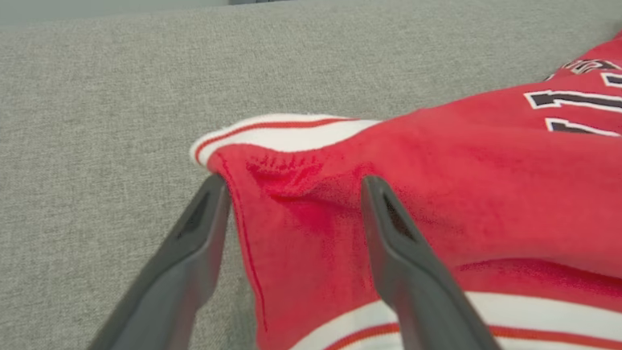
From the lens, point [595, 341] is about 140 millimetres away.
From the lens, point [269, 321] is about 126 millimetres away.
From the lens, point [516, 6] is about 312 millimetres away.
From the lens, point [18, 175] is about 172 millimetres away.
